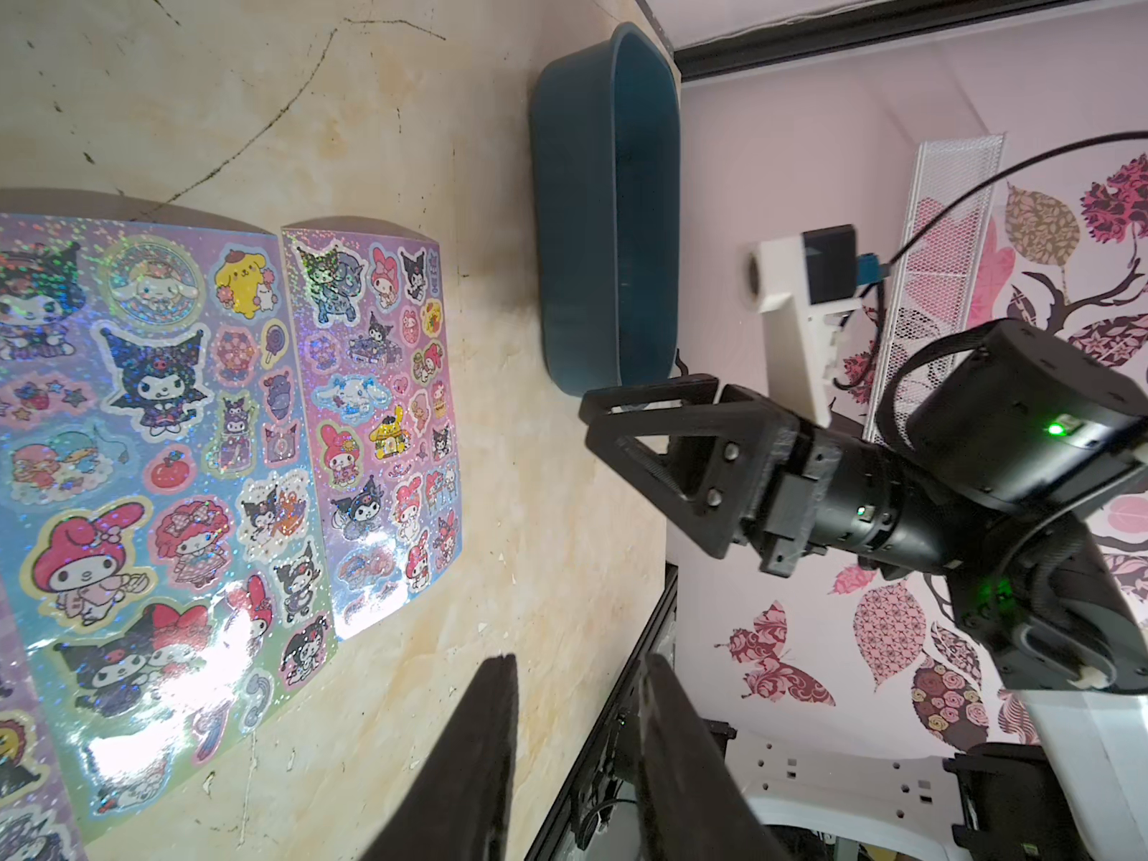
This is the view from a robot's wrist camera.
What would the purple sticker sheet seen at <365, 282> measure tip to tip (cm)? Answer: close to 17 cm
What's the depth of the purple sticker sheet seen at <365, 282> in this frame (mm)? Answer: 207 mm or so.
